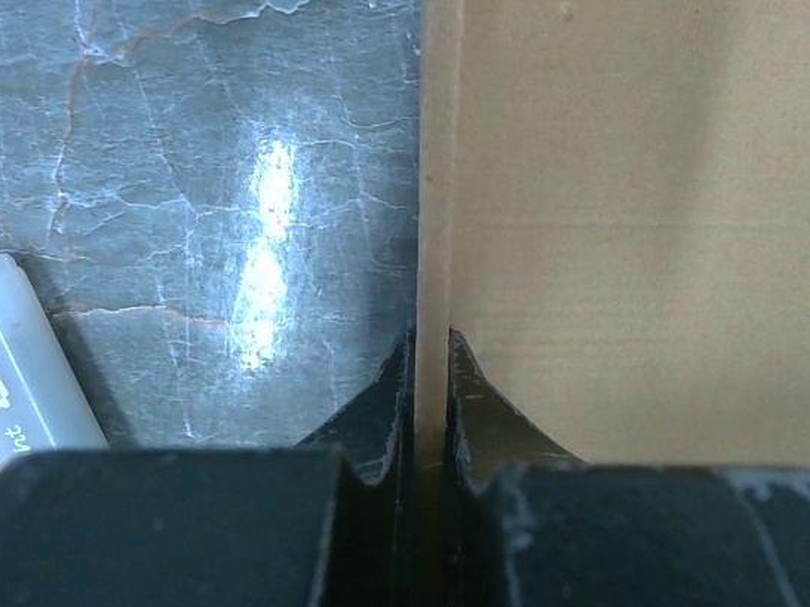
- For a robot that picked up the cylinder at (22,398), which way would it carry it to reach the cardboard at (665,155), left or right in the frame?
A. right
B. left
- A.
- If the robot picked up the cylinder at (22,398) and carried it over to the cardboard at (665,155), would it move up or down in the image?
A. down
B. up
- B.
